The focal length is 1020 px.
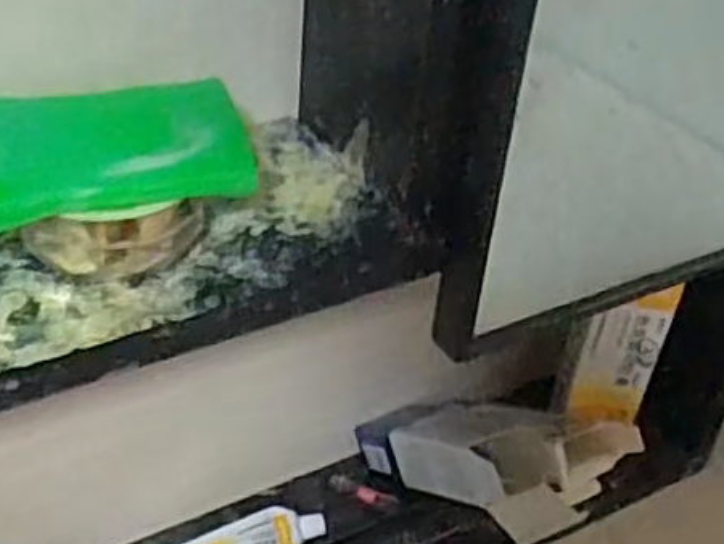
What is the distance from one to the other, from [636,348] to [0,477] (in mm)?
344

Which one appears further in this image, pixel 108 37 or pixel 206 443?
pixel 206 443

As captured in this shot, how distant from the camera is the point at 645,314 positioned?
22.08 inches

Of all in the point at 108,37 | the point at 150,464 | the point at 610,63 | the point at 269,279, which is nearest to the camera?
the point at 269,279

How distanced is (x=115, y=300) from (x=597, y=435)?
0.273 m

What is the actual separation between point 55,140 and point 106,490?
25.3 centimetres

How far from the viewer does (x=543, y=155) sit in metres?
0.696

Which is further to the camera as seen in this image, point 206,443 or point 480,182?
point 206,443

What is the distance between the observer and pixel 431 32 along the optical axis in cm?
35.0

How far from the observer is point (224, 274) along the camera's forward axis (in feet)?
1.168

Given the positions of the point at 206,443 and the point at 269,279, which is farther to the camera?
the point at 206,443

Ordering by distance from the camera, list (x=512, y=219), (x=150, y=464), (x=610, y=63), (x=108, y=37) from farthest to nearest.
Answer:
(x=512, y=219), (x=610, y=63), (x=150, y=464), (x=108, y=37)

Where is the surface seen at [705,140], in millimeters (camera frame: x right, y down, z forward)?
(194, -74, 585)

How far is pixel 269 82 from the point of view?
1.434 feet

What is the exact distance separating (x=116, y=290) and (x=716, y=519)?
1.559ft

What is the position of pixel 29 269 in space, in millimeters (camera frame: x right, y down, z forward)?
(-115, -1, 349)

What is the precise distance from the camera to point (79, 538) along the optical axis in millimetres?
529

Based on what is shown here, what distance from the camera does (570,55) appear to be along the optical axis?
0.659 m

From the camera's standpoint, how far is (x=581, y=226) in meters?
0.681

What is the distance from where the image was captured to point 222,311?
1.126ft

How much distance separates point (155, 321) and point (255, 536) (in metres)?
0.233

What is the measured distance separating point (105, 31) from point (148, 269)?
0.105 m

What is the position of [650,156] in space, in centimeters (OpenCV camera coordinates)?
(17.5, -7.0, 62.4)
